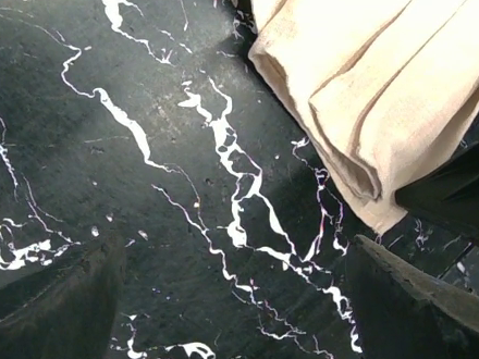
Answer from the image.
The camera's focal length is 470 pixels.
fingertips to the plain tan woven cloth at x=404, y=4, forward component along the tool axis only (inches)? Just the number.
8.1
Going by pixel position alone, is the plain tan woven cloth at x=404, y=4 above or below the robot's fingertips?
above
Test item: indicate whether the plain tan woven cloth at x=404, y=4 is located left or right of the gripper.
right
